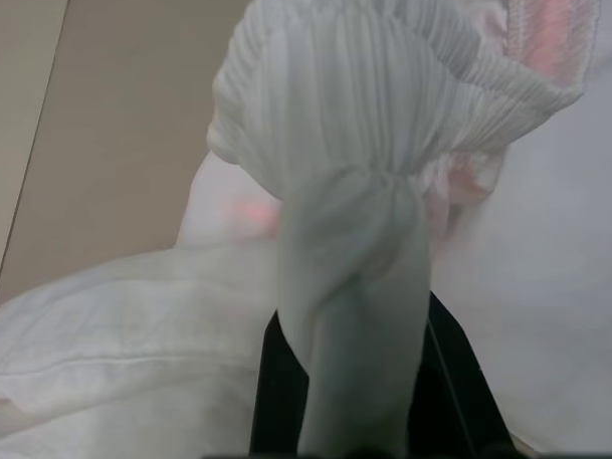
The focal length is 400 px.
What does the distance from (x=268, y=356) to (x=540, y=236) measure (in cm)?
14.1

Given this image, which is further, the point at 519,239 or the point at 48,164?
the point at 48,164

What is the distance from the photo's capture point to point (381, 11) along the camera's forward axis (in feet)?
0.203

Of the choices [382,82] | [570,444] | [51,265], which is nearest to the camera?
[382,82]

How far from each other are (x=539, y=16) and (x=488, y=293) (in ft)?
0.331

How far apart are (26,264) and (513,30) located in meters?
0.261

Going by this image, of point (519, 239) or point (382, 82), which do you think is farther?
point (519, 239)

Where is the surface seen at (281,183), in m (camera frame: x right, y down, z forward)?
(-0.004, -0.008, 0.068)

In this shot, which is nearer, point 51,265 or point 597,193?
point 597,193

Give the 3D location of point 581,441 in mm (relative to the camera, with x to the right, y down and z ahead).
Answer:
(92, 71, 130)

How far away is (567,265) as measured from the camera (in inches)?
6.04

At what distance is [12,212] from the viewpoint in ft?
0.814

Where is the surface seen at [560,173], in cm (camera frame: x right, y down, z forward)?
(11.0, -2.4, 16.8)

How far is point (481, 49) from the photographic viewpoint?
0.073 metres

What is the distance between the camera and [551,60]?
9.5 centimetres

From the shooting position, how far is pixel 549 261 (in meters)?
0.156

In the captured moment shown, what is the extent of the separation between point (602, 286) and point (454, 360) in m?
0.120

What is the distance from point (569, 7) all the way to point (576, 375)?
0.119m

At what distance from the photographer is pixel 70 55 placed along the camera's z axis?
29.9 cm

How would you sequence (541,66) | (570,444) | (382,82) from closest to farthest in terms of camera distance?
1. (382,82)
2. (541,66)
3. (570,444)

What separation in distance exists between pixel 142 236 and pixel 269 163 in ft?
0.547

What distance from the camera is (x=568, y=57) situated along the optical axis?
0.315 ft

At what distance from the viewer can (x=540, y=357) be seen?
0.471 ft
